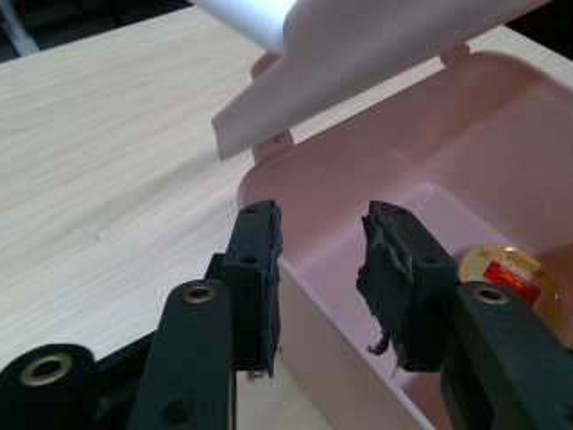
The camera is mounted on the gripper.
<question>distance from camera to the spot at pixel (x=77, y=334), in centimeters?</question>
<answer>roughly 25.2 centimeters</answer>
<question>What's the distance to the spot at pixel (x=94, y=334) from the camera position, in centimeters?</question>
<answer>roughly 25.2 centimeters</answer>
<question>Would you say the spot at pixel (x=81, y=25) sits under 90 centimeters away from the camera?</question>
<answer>no</answer>
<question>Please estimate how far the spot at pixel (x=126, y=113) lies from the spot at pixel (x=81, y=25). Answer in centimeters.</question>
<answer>roughly 150.0 centimeters</answer>
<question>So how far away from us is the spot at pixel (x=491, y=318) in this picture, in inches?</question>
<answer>roughly 2.5 inches</answer>
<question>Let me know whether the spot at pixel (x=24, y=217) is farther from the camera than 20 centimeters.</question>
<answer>yes</answer>
